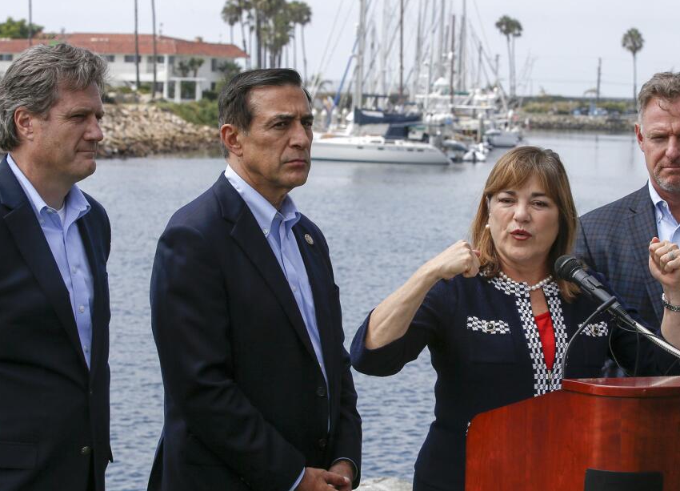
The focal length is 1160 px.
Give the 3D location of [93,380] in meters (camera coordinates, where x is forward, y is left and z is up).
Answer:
(3.36, 0.71, -0.39)

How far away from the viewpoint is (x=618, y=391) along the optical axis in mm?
2439

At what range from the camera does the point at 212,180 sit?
51089 mm

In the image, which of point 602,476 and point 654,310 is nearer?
point 602,476

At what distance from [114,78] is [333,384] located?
4.62 ft

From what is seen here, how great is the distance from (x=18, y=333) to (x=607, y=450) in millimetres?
1628

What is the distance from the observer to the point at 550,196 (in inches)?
137

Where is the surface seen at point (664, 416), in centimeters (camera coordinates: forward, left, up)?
(245, -69, -36)

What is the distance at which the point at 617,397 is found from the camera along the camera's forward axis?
2449mm

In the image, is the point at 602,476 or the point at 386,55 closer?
the point at 602,476

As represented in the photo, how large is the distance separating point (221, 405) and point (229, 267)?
15.7 inches

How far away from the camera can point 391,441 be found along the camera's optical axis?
41.1 ft

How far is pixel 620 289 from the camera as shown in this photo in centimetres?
406

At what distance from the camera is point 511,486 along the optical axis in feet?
9.19

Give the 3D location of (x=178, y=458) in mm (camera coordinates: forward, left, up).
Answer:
(3330, 466, -613)

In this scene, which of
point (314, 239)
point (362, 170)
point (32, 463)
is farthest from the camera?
point (362, 170)

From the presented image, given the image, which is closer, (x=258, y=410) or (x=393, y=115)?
(x=258, y=410)

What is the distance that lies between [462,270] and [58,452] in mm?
1242

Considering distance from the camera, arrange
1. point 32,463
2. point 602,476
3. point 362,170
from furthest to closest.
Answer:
point 362,170
point 32,463
point 602,476

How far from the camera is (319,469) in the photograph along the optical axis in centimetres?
337

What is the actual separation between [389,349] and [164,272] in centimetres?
68

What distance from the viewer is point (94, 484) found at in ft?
11.0

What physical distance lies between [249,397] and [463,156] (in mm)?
71316
